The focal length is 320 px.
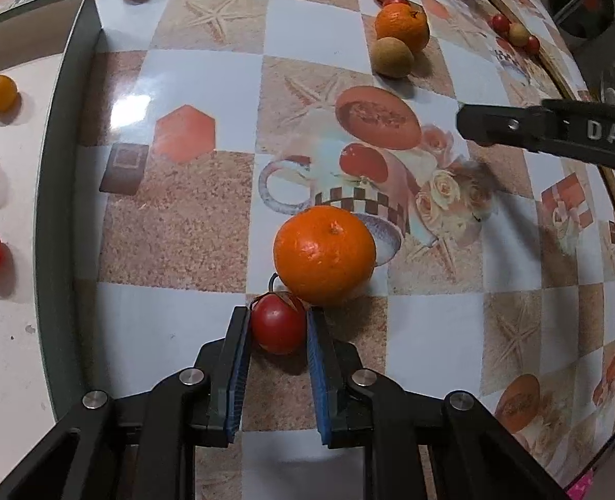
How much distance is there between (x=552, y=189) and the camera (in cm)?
19.9

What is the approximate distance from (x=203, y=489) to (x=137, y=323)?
8.3cm

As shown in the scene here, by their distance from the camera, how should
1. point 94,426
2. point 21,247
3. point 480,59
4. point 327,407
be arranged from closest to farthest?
1. point 94,426
2. point 327,407
3. point 21,247
4. point 480,59

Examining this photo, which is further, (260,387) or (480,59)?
(480,59)

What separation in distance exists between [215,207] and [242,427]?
0.096m

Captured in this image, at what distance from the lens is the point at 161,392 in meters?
0.069

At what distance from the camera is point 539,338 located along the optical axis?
172mm

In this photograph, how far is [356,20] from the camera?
0.174 metres

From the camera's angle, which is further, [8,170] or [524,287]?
[524,287]

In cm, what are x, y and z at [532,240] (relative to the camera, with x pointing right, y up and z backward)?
(15.6, 0.4, -18.1)

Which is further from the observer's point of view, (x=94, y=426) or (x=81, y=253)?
(x=81, y=253)

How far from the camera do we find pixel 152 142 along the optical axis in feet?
0.422

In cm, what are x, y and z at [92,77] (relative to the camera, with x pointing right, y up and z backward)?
(-11.4, 9.2, -12.4)

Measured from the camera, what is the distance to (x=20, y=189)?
0.338 ft

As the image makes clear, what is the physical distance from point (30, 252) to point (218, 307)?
91 mm

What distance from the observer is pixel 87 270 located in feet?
0.371

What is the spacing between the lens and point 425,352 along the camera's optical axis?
0.482 feet

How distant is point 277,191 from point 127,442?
11.4cm

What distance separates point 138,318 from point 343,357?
0.083 metres

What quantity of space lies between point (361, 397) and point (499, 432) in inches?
1.50

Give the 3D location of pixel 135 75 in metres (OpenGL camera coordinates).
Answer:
(-0.088, 0.091, -0.131)

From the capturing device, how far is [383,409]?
0.228ft

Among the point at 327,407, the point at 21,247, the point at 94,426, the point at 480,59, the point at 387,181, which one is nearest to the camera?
the point at 94,426
